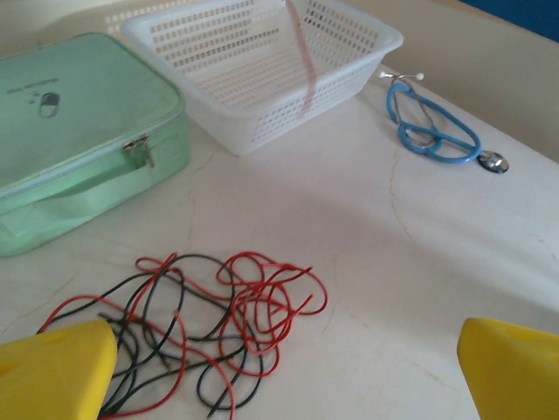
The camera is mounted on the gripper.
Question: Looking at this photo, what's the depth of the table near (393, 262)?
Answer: 39.0 centimetres

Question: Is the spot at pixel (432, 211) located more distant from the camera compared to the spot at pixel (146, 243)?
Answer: yes

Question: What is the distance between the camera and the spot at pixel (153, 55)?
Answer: 42.0 centimetres

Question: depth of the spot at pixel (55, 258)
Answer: 35.2 centimetres

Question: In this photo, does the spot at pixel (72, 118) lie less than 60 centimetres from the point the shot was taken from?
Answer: yes

